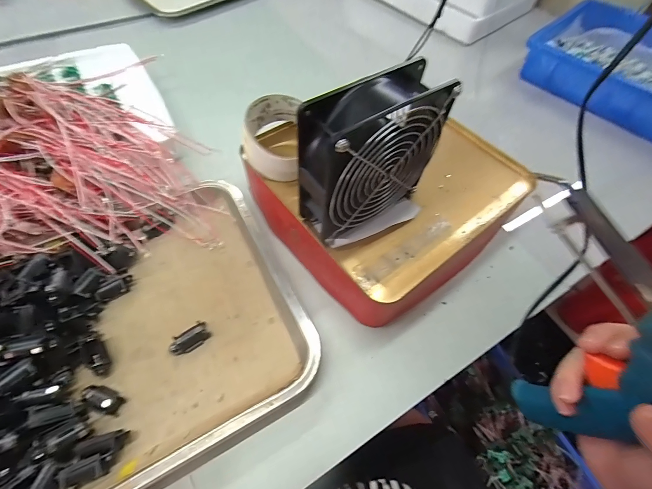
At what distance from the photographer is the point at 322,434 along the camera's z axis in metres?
0.266

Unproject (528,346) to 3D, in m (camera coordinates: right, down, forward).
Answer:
(0.462, 0.231, 0.715)

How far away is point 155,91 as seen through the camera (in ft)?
1.417

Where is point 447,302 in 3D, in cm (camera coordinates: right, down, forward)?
(12.7, 6.0, 32.8)

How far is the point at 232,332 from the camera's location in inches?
11.85

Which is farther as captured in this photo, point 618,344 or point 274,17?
point 274,17

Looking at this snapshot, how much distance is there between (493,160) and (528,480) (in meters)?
0.637

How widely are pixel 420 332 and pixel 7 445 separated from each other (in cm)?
33.6

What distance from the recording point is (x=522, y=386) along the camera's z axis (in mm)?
273

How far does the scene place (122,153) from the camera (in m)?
0.342

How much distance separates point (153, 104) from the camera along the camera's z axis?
0.417 meters

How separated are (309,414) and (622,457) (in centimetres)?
22.1

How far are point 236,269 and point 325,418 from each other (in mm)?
170

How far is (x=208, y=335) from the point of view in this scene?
0.964 feet

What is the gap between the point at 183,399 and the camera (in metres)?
0.268

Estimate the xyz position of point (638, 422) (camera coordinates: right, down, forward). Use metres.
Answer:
(0.176, 0.101, 0.177)

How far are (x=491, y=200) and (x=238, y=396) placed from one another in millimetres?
302

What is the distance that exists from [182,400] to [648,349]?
12.89 inches

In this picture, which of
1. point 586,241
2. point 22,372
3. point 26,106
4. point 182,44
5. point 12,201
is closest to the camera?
point 586,241

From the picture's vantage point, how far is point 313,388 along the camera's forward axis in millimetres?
282

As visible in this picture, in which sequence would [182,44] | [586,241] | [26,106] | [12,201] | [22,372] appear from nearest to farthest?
1. [586,241]
2. [22,372]
3. [12,201]
4. [26,106]
5. [182,44]

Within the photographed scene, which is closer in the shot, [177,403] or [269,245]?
[177,403]

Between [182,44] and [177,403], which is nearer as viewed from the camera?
[177,403]
